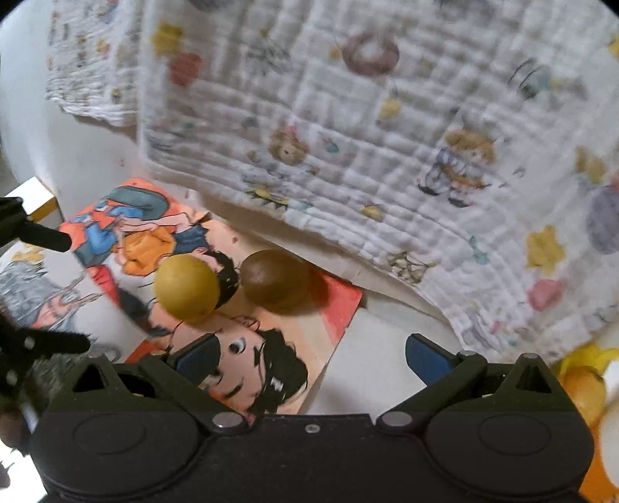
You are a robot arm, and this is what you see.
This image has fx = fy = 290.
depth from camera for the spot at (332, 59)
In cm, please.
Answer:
15.2 cm.
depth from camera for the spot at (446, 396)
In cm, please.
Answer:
6.3 cm.
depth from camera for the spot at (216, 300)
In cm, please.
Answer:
23.5 cm.
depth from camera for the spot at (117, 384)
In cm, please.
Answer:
6.0 cm.
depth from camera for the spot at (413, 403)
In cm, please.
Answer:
6.2 cm.
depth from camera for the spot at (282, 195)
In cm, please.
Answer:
22.6 cm.
